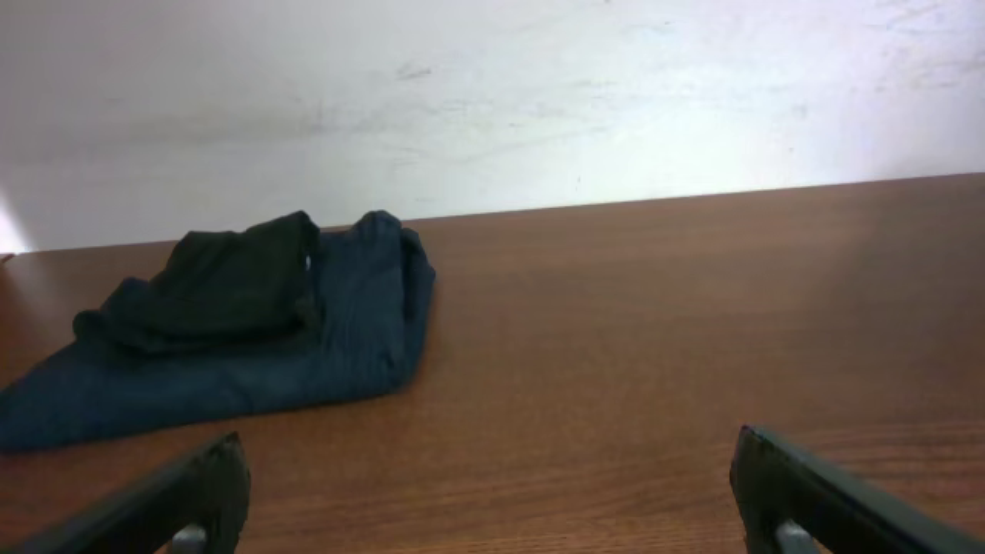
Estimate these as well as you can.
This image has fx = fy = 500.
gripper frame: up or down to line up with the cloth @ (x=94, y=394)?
down

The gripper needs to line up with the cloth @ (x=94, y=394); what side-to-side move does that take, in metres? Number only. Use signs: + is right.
-0.259

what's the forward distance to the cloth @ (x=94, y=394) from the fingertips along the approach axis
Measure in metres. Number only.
0.183

